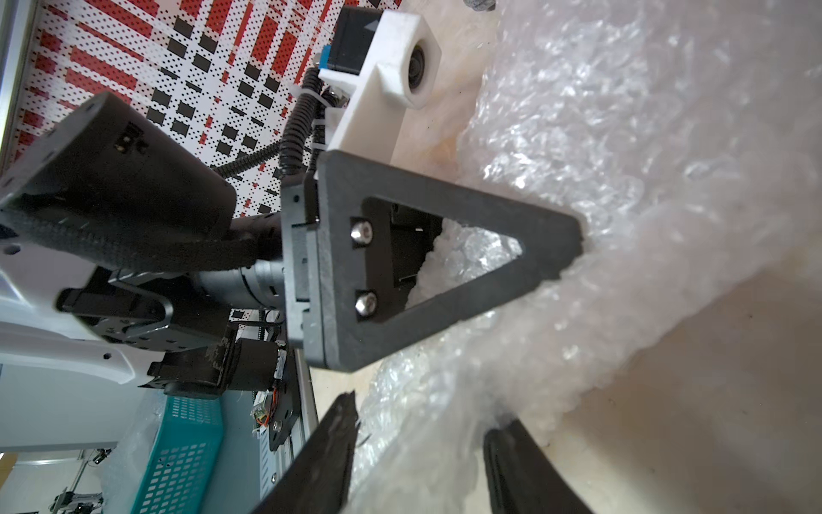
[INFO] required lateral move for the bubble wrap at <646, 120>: right
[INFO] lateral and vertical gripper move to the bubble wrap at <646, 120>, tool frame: right by 2.3 inches; up by 3.3 inches
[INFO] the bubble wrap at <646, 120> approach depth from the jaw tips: 0.6 inches
